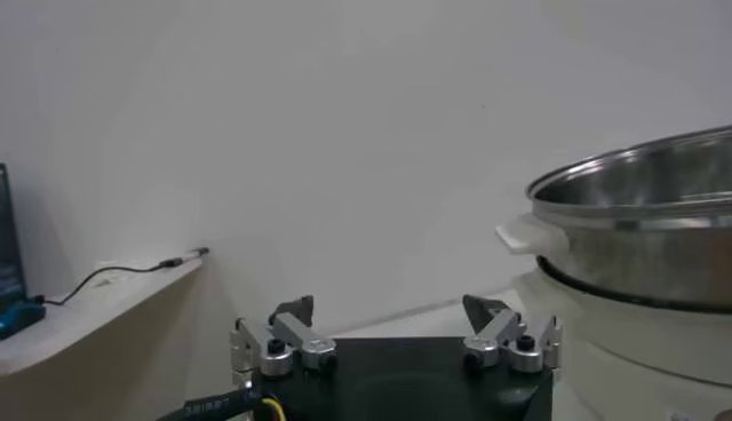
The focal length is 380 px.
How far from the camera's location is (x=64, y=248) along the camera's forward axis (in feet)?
2.299

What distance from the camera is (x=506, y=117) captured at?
0.626m

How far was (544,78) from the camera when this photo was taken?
0.612 m

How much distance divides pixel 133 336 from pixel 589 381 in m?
0.769

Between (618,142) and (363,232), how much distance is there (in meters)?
0.458

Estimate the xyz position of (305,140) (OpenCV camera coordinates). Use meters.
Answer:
(-0.110, -0.127, 0.647)

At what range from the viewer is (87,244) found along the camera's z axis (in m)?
0.697

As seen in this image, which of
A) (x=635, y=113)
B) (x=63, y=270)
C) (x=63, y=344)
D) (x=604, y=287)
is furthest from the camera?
(x=63, y=270)

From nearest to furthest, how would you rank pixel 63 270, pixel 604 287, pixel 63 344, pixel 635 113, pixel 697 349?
pixel 697 349, pixel 604 287, pixel 63 344, pixel 635 113, pixel 63 270

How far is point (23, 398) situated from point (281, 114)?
0.773 m

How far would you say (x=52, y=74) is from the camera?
64.2cm

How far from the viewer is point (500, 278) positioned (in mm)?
680

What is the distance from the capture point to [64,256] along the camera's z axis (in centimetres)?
70.3

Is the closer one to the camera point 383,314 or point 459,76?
point 459,76

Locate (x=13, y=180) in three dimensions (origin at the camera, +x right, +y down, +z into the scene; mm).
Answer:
(-652, -62, 681)

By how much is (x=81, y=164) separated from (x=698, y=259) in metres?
0.855

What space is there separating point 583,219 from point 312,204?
1.531 feet

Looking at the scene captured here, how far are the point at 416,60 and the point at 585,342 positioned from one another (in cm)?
47.8

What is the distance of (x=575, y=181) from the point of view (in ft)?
1.455

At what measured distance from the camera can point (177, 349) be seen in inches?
28.55

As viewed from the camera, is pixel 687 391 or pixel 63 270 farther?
pixel 63 270

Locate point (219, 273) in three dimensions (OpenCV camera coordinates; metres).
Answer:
(-0.280, 0.111, 0.697)

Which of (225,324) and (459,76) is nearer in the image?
(459,76)
